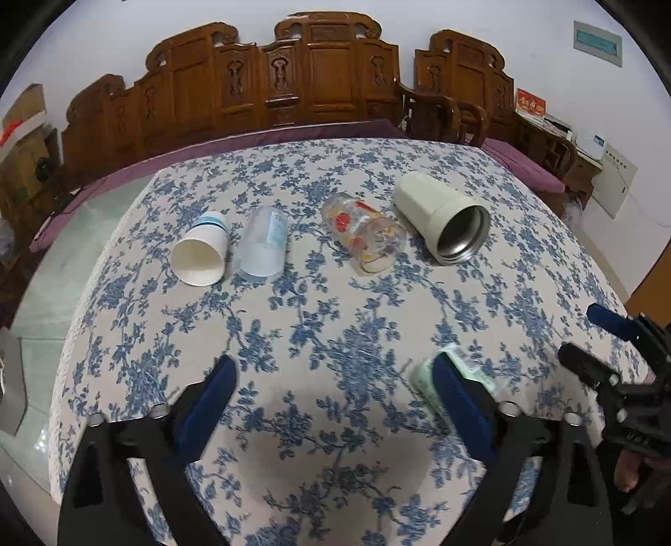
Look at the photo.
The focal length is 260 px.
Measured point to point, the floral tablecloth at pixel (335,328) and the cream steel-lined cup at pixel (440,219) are 16.5 centimetres apart.
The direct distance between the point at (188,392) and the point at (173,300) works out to 24.2 centimetres.
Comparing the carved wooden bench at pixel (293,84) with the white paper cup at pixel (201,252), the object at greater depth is the carved wooden bench.
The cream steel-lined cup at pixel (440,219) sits 26.3 centimetres from the camera.
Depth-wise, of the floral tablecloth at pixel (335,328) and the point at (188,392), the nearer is the point at (188,392).
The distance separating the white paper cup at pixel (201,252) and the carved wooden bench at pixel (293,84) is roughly 115.4 centimetres.
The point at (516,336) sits 24.3 centimetres from the camera.
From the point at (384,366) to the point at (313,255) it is 16.4 centimetres.
